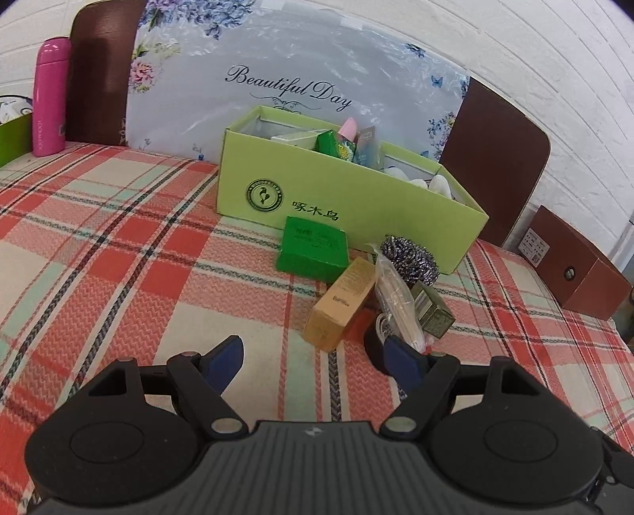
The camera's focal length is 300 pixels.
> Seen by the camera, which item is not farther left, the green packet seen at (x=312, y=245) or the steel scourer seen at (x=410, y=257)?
The steel scourer.
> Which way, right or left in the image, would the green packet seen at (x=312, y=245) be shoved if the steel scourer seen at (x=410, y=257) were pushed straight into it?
Left.
